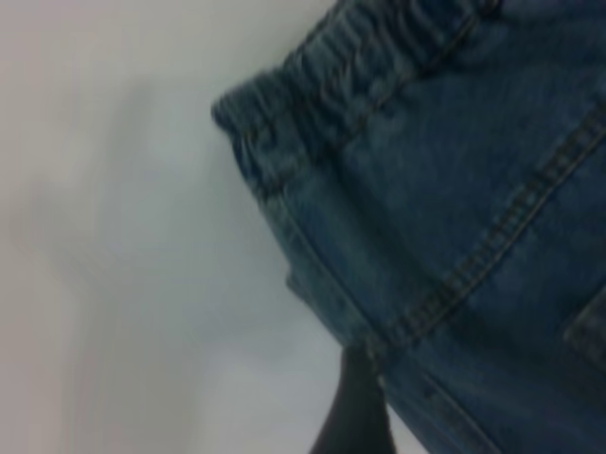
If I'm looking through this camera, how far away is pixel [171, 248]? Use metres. Looks like 0.279 m.
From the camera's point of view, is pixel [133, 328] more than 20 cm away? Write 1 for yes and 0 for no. 1
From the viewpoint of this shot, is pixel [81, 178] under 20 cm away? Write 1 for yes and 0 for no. 0
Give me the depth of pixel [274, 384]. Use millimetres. It's 267 mm away.
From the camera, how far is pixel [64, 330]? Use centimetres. Roughly 29.4 cm.
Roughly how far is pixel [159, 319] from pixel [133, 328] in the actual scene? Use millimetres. That's roughly 15 mm.
